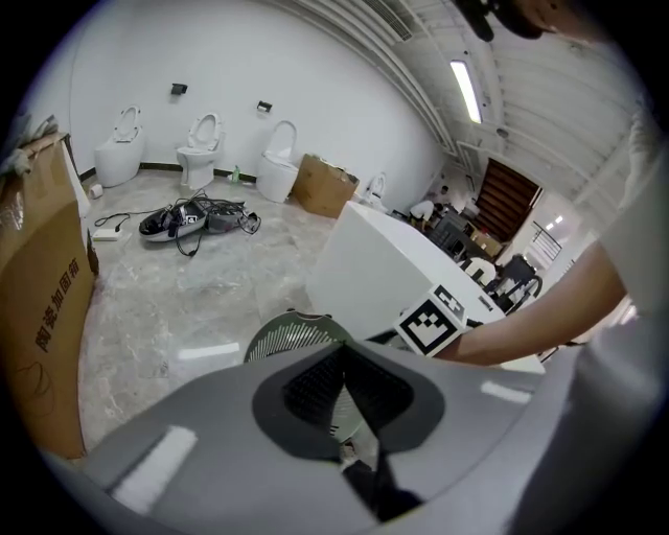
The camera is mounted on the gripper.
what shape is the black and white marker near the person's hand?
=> square
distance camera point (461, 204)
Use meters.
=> 4.18
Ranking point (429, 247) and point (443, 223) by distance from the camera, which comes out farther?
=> point (443, 223)
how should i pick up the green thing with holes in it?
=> pinch it by the rim
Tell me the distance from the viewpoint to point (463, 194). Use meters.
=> 4.07
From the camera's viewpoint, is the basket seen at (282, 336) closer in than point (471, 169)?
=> Yep.
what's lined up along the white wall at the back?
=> toilets and a cardboard box
